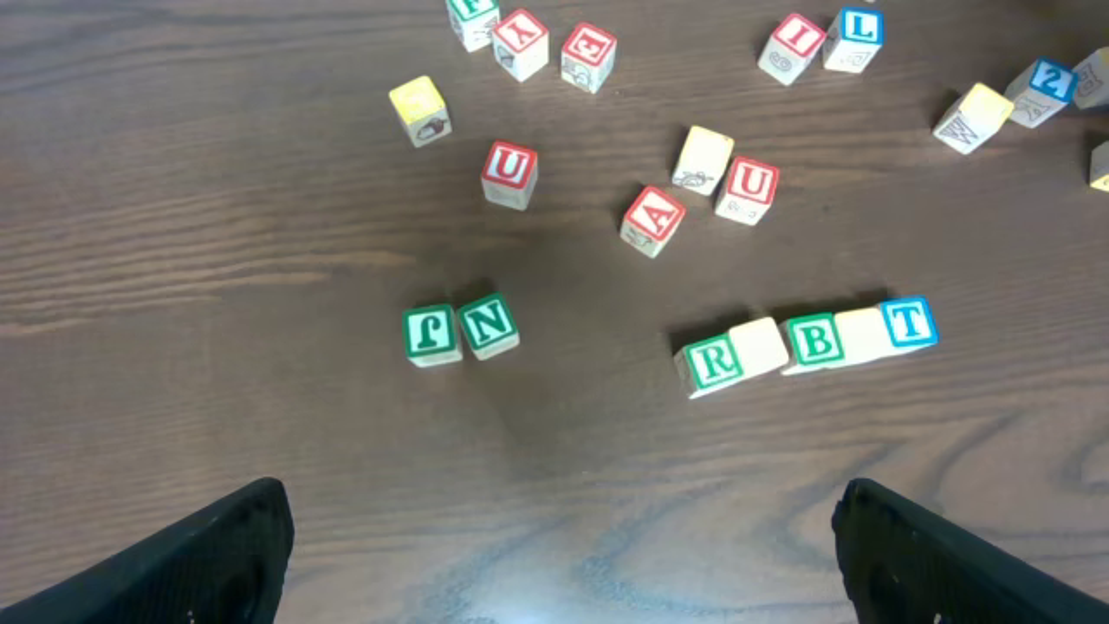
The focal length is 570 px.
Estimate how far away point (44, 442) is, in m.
0.346
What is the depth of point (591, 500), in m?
0.342
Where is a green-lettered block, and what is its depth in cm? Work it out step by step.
Location: (491, 328)
Edges: (478, 300), (500, 353)
Size in pixels = sqrt((500 - 478)**2 + (353 - 300)**2) = 57 px
True size ~ 3.5 cm
Distance from the camera = focal length * true size / size in pixels = 570 * 3.5 / 57 = 35.0 cm
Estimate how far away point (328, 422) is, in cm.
35.2
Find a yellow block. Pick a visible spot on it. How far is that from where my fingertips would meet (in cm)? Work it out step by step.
Where the fingertips would meet: at (552, 511), depth ~ 9.5 cm
Yellow block: at (418, 101), depth ~ 38.2 cm
Ahead = object depth - fingertip depth = 38.2 - 9.5 = 28.7 cm
Right of the fingertips ~ -9.4 cm
Down from the fingertips ~ -17.7 cm
Straight-line distance = sqrt(ahead**2 + right**2 + down**2) = sqrt(28.7**2 + (-9.4)**2 + (-17.7)**2) = 35.0 cm
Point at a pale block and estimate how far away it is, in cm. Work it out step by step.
Location: (706, 153)
Edges: (693, 189), (714, 132)
Size in pixels = sqrt((714 - 693)**2 + (189 - 132)**2) = 61 px
True size ~ 3.9 cm
Distance from the camera = focal length * true size / size in pixels = 570 * 3.9 / 61 = 36.4 cm
